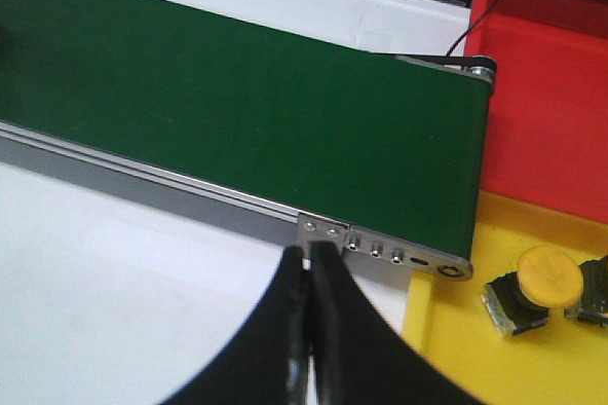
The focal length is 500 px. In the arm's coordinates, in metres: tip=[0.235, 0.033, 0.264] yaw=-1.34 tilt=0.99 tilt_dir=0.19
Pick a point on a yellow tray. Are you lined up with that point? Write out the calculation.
Yellow tray: at (567, 361)
Where the gripper would land, going straight down: below the picture
Gap right in the picture ≈ 0.186 m
Gap up in the picture ≈ 0.043 m
Picture right, in the arm's axes = (cos(yaw), sin(yaw)) = (cos(-1.34), sin(-1.34)) = (0.229, -0.973)
Picture up, in the arm's axes = (-sin(yaw), cos(yaw)) = (0.973, 0.229)
Move = gap right * picture right + gap up * picture up = 0.186 * (0.229, -0.973) + 0.043 * (0.973, 0.229) = (0.084, -0.171) m
Target = tip + move = (0.235, 0.033) + (0.084, -0.171) = (0.319, -0.138) m
Distance to move = sqrt(0.084^2 + (-0.171)^2) = 0.191 m
Lined up (within 0.02 m)? 0.191 >= 0.02, so no
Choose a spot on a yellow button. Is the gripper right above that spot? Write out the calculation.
Yellow button: at (551, 281)
Where the gripper would land, going straight down: below the picture
Gap right in the picture ≈ 0.150 m
Gap up in the picture ≈ 0.070 m
Picture right, in the arm's axes = (cos(yaw), sin(yaw)) = (cos(-1.34), sin(-1.34)) = (0.229, -0.973)
Picture up, in the arm's axes = (-sin(yaw), cos(yaw)) = (0.973, 0.229)
Move = gap right * picture right + gap up * picture up = 0.150 * (0.229, -0.973) + 0.070 * (0.973, 0.229) = (0.102, -0.130) m
Target = tip + move = (0.235, 0.033) + (0.102, -0.130) = (0.337, -0.097) m
Distance to move = sqrt(0.102^2 + (-0.130)^2) = 0.165 m
Lined up (within 0.02 m)? 0.165 >= 0.02, so no
